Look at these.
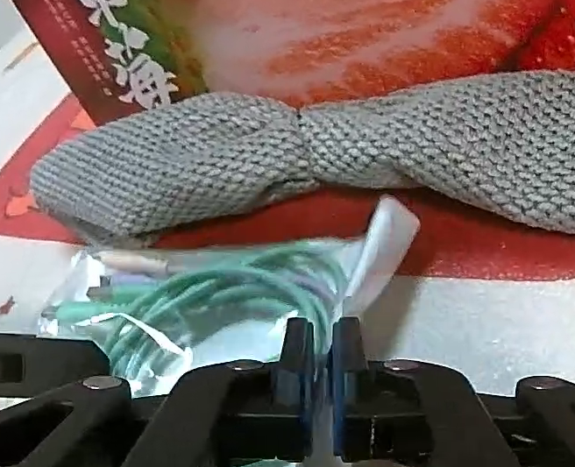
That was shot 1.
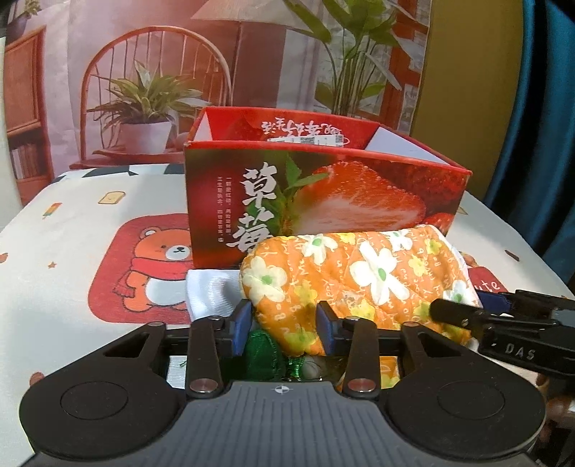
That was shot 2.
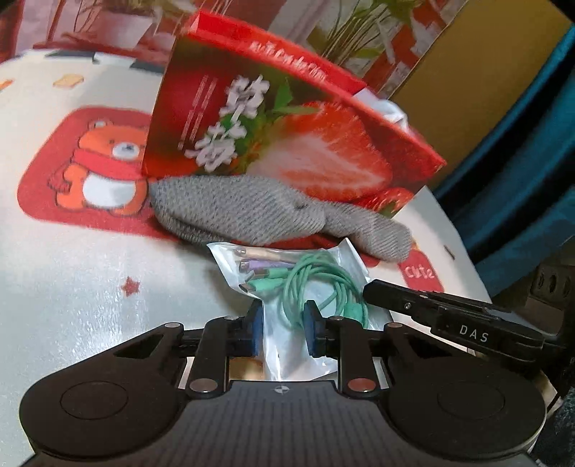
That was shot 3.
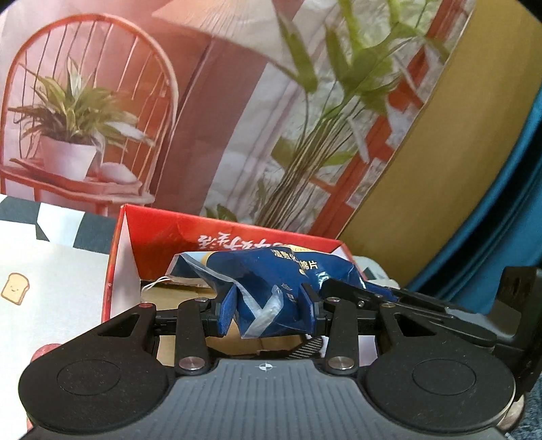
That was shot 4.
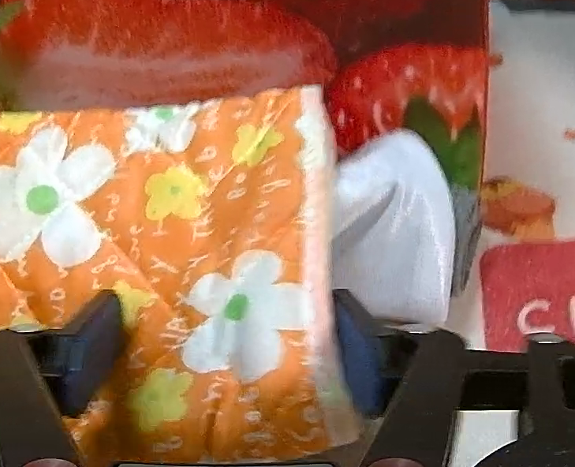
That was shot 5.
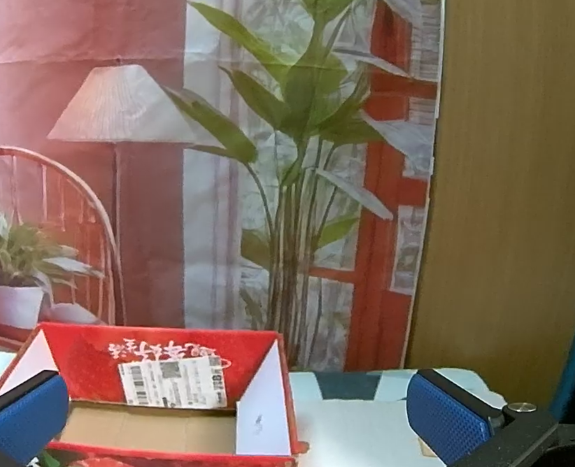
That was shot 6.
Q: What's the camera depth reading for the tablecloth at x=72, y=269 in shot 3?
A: 0.126 m
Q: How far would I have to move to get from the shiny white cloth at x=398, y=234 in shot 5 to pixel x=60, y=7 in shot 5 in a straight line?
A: 0.168 m
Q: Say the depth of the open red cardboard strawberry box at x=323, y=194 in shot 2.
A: 0.224 m
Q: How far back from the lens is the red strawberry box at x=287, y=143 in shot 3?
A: 0.204 m
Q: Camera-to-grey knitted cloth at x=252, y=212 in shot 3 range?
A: 0.182 m
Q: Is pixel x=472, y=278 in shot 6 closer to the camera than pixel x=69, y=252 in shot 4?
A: no
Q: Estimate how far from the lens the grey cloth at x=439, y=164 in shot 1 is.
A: 0.204 m
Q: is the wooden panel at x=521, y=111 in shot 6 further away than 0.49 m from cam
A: yes
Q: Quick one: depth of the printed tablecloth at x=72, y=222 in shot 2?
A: 0.288 m
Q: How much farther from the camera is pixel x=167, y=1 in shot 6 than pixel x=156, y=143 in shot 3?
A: 0.569 m
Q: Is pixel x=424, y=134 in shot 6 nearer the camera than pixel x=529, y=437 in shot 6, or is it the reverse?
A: pixel x=529, y=437 in shot 6
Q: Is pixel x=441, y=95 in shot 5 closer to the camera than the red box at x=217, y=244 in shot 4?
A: yes
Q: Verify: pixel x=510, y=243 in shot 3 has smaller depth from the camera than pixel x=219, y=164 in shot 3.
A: no
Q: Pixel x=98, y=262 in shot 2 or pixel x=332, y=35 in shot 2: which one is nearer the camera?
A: pixel x=98, y=262 in shot 2
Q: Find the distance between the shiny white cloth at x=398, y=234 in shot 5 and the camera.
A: 0.183 m
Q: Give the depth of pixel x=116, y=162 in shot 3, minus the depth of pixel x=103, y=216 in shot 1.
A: -0.078 m
